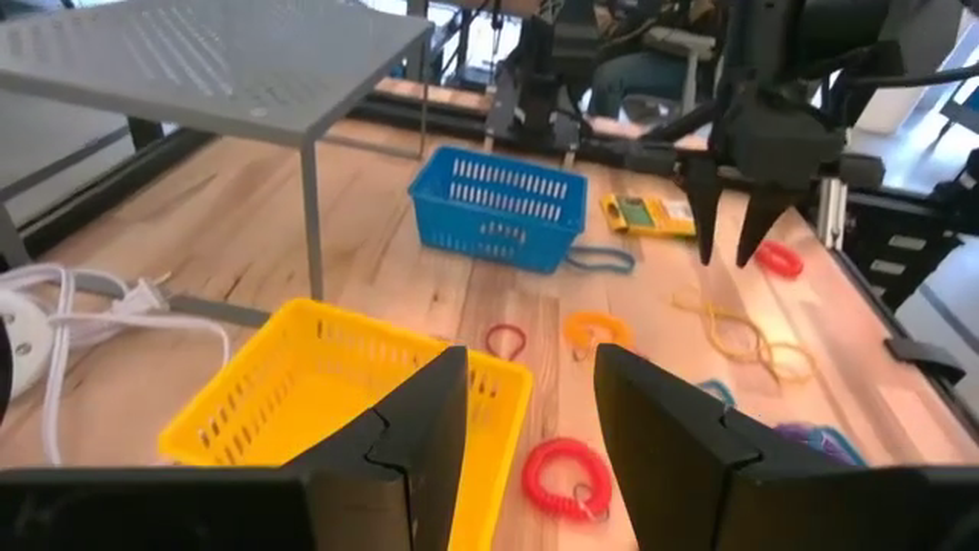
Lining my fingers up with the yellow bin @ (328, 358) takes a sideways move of 114 millimeters to the left.
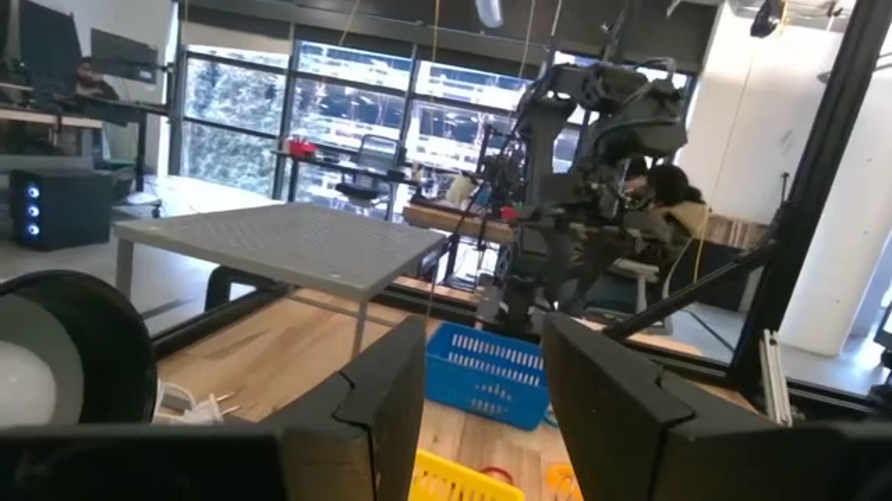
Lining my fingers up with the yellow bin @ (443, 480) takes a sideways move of 14 millimeters to the left.
